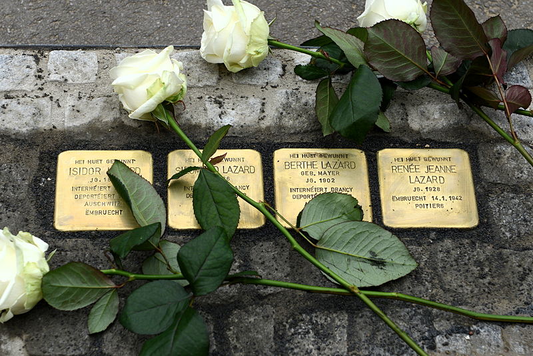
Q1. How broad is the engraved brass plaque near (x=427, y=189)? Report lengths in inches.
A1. Around 4.1 in, I'd say.

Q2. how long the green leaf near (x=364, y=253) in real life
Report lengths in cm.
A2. 9.7 cm or so.

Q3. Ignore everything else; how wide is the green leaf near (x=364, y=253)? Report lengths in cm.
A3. About 6.0 cm, judging by the image.

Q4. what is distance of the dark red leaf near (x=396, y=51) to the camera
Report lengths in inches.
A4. About 33.4 in.

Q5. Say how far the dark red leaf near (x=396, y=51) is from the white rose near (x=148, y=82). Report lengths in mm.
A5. About 248 mm, straight-line.

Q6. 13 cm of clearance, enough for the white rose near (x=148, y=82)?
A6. Yes.

